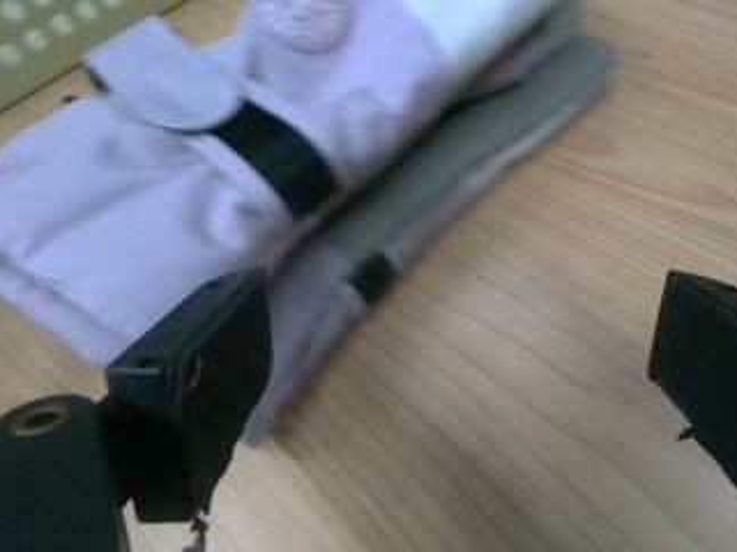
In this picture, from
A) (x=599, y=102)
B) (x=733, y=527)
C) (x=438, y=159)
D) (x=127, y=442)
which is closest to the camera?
(x=127, y=442)

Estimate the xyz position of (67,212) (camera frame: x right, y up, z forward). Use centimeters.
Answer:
(-7.9, 1.7, 13.8)

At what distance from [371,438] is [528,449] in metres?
0.047

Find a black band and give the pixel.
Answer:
(275, 162)

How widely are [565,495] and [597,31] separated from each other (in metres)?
0.219

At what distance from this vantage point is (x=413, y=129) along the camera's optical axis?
15.0 cm

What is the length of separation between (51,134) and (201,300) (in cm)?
10.5

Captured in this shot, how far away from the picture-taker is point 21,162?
5.99 inches

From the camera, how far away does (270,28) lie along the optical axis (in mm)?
153

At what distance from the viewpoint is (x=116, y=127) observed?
147 mm

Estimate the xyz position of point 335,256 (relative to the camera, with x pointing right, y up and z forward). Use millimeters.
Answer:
(-10, 6, 158)

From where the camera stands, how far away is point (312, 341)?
0.502 feet

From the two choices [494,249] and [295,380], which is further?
[494,249]

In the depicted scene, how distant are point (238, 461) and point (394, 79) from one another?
125mm

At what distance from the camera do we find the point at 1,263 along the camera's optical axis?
144 millimetres

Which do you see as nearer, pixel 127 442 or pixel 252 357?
pixel 127 442

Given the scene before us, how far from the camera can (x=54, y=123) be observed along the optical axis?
6.15 inches

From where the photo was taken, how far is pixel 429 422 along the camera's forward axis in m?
0.153
